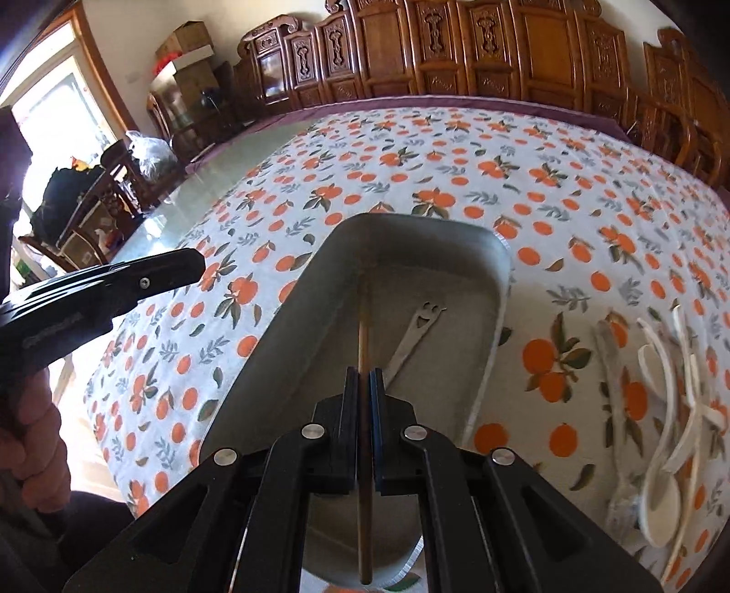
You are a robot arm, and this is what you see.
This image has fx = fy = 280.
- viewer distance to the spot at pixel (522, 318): 17.7 cm.
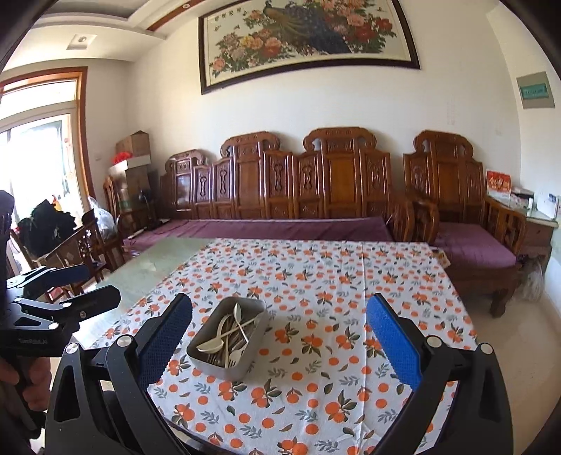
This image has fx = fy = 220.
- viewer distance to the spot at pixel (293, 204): 156.0 cm.
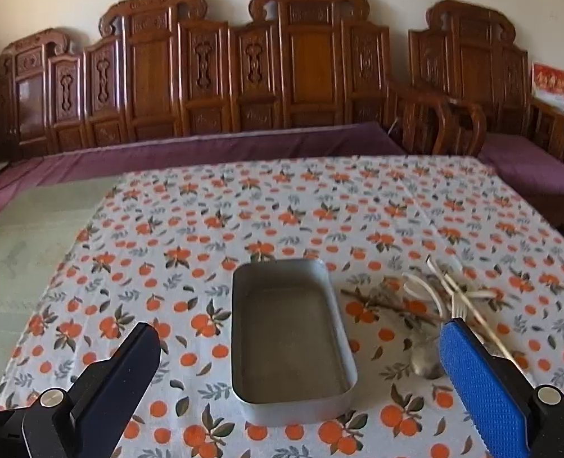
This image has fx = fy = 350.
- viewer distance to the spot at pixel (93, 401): 7.0 cm.
